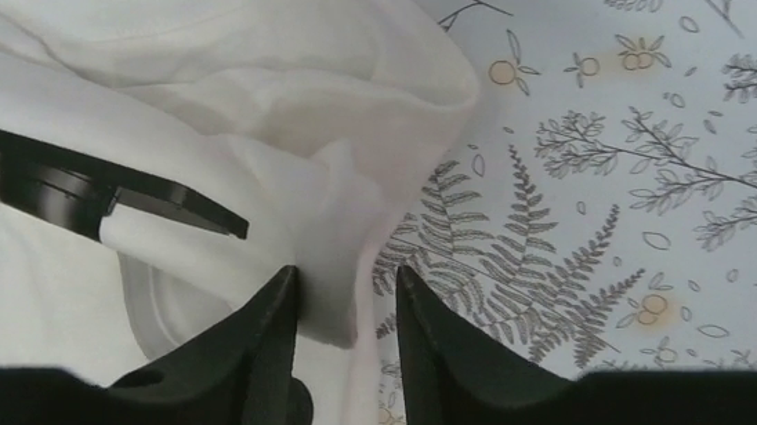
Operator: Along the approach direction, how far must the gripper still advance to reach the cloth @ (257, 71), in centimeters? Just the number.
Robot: 7.7
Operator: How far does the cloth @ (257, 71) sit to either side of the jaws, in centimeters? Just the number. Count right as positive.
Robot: -3.2
